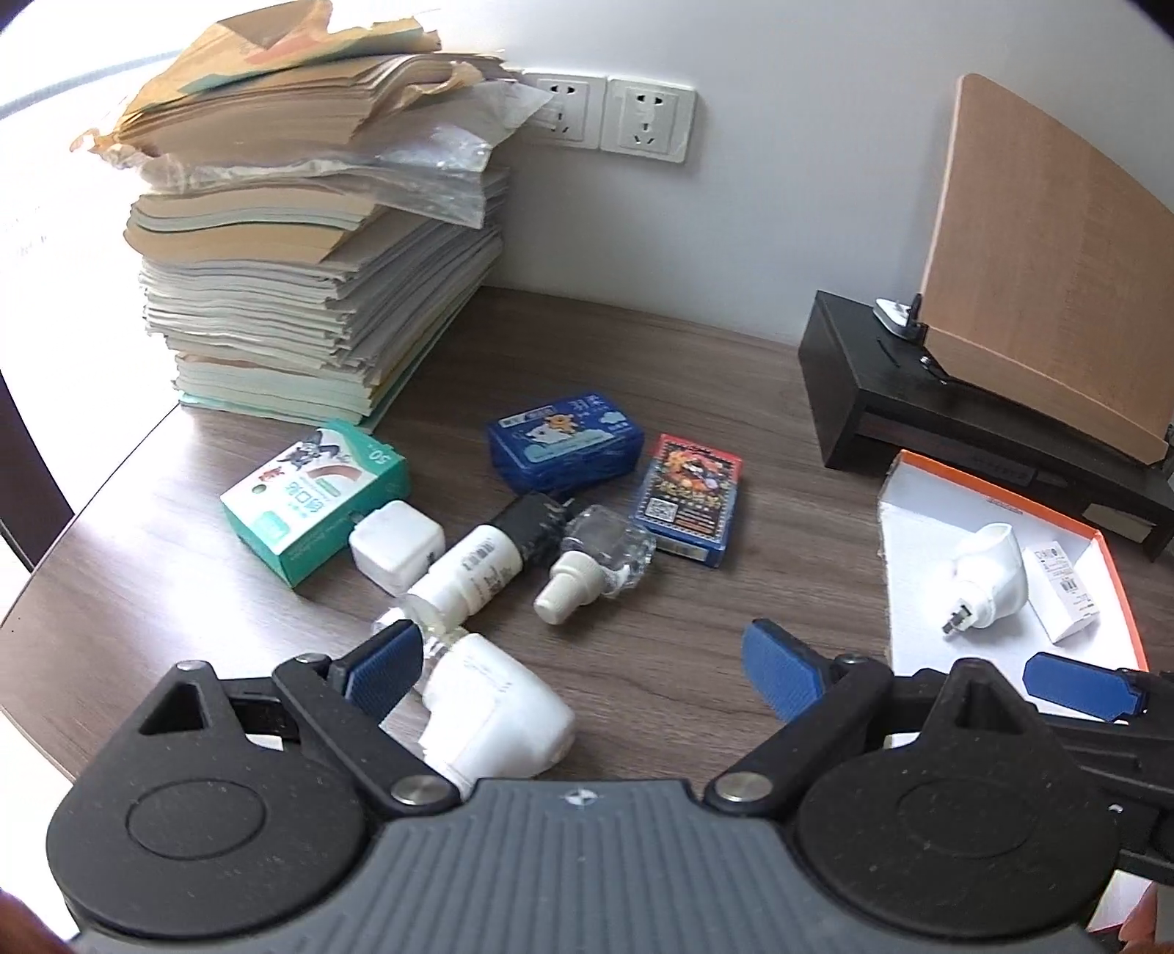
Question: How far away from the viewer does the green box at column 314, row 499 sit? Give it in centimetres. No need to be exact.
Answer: 29

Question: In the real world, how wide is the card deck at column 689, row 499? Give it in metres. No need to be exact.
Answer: 0.06

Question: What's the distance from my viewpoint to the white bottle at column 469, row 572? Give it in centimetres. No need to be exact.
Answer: 27

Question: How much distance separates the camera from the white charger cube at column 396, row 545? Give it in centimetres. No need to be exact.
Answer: 28

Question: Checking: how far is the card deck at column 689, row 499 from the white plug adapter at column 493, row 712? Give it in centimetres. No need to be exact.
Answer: 19

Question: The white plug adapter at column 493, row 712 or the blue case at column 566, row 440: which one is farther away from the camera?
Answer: blue case

